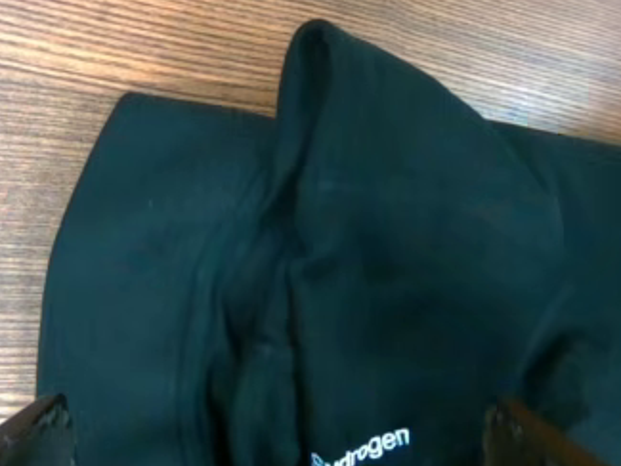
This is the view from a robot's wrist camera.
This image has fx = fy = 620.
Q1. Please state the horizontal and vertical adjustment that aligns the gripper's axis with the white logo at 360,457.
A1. 1.3 inches to the right, then 5.7 inches down.

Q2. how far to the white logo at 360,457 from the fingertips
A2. 7.6 inches.

